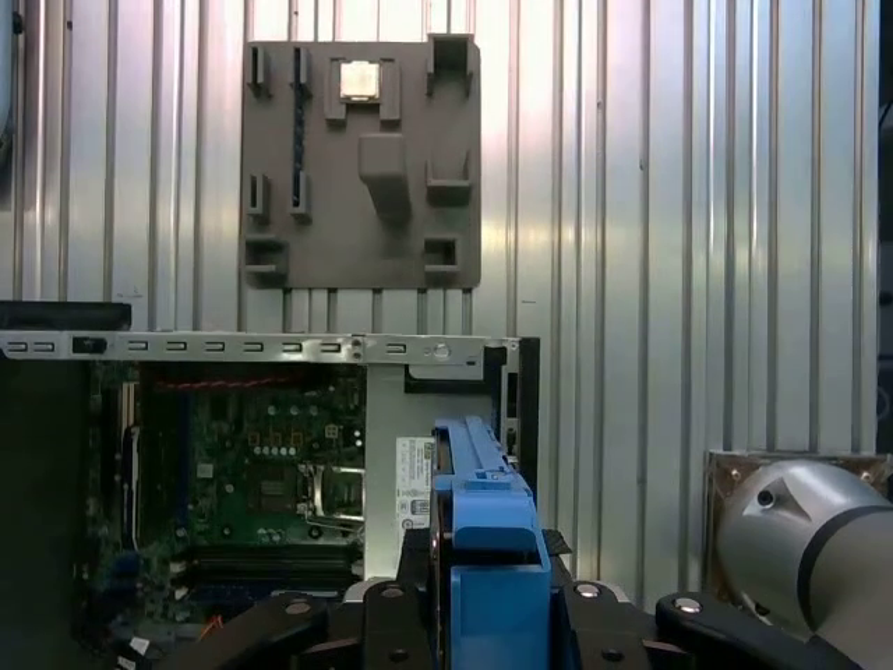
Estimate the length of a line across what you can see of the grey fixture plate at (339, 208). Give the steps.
Real size ≈ 21.6 cm
Opposite edges: (361, 42), (361, 286)
Size in pixels = 286 - 42 = 244 px
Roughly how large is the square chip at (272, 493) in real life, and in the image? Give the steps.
Real size ≈ 4.1 cm
Opposite edges: (272, 464), (272, 511)
Size in pixels = 511 - 464 = 47 px
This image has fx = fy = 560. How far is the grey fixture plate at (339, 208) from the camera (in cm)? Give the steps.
Depth = focal length × real size / size in pixels = 560 × 21.6 / 244 = 49.6 cm
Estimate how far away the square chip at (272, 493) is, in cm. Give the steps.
Depth = focal length × real size / size in pixels = 560 × 4.1 / 47 = 48.9 cm
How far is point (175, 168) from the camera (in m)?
0.488
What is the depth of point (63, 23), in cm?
48.7
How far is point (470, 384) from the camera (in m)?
0.328
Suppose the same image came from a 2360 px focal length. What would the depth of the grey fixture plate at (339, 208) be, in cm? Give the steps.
Depth = focal length × real size / size in pixels = 2360 × 21.6 / 244 = 208.9 cm
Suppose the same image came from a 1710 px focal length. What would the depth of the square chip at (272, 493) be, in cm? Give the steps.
Depth = focal length × real size / size in pixels = 1710 × 4.1 / 47 = 149.2 cm
